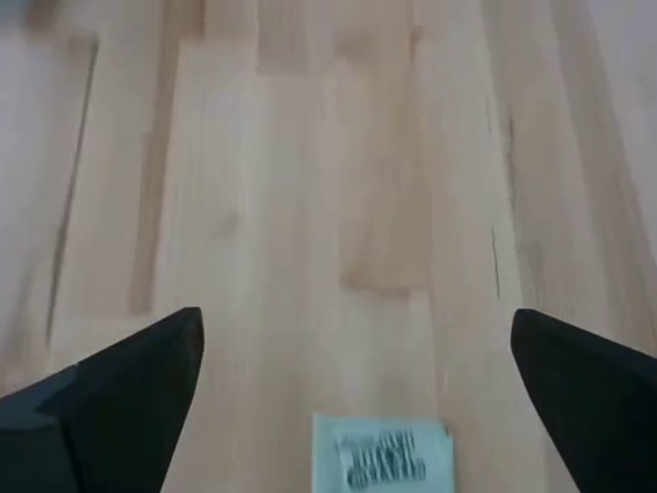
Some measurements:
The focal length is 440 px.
What's the distance from my viewpoint to the spot at (267, 334), in inches?
8.0

So how far away from us is the pale green-and-white packet near (378, 453) in this picture, in inches?
7.6

Which is the far one, the spot at (15, 418) or the spot at (133, 80)?
spot at (133, 80)

Please give distance of the spot at (133, 80) from the pale green-and-white packet near (378, 453). In inches, please.
8.9

Depth reading at the spot at (278, 30), in inches?
10.0

i need the depth for the spot at (237, 299)
In inches, please.
8.2

How far away does the spot at (336, 371) sit from the point where this was shot, in inches?
7.9

